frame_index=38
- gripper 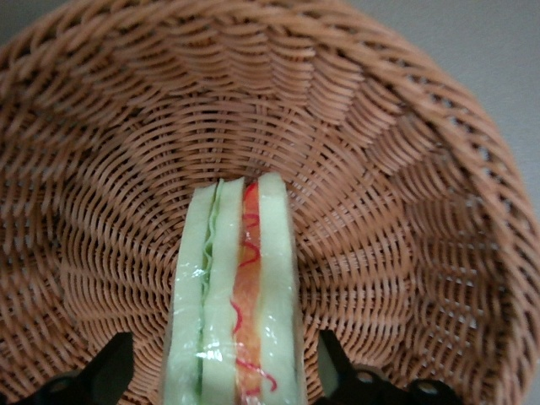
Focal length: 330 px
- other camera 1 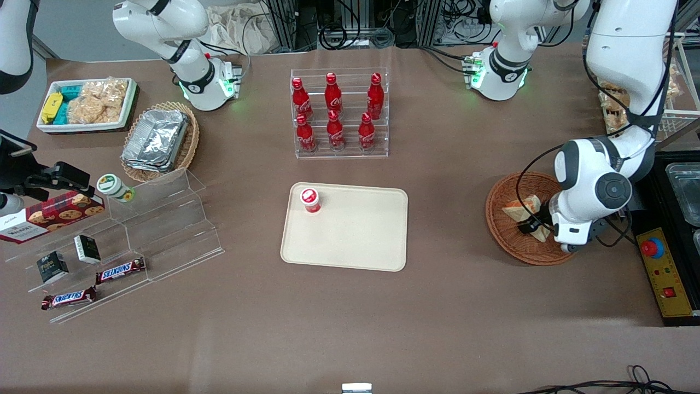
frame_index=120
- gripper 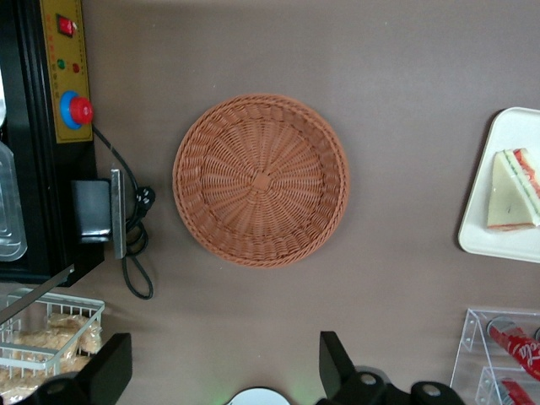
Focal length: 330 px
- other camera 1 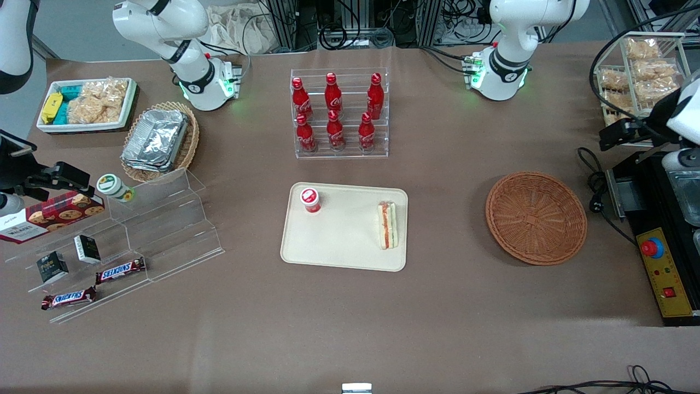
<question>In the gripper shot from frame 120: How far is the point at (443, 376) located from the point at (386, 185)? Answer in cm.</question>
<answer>Approx. 43.2cm.</answer>
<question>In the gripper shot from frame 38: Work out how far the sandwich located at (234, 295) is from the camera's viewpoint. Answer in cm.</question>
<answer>Approx. 12.7cm.</answer>
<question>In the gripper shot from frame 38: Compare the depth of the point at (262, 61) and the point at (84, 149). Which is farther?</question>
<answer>The point at (84, 149).</answer>
